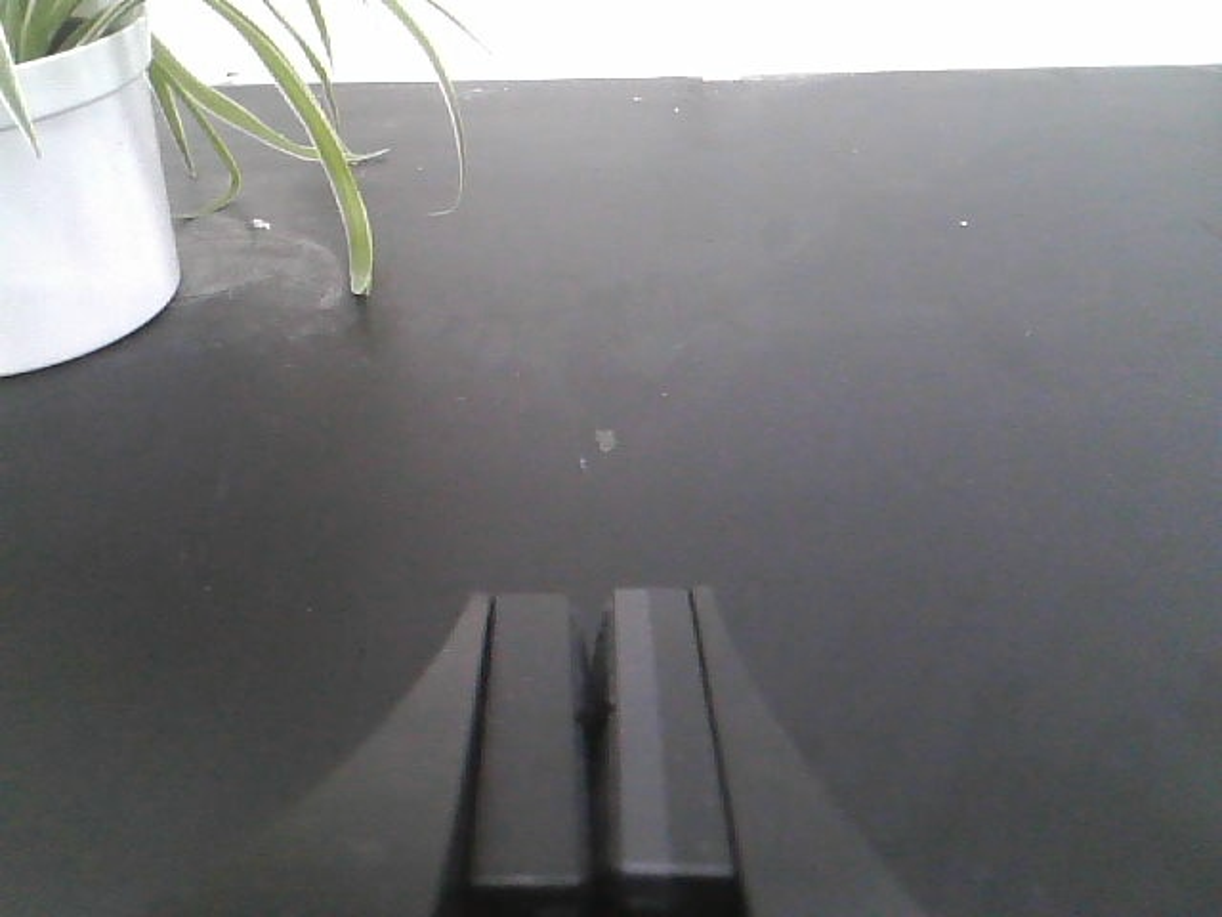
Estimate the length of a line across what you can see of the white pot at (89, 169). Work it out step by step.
Physical size ~ 13.0 cm
Endpoints: (89, 44), (89, 352)
Size in the image = 352 - 44 = 308 px
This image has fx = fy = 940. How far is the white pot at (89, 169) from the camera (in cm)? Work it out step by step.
Distance = focal length * physical size / size in the image = 940 * 13.0 / 308 = 39.7 cm
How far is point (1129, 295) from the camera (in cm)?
44.1
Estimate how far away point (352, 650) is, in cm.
28.3
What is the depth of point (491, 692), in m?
0.099
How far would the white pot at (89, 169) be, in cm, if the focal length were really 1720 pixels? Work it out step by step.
Distance = focal length * physical size / size in the image = 1720 * 13.0 / 308 = 72.6 cm
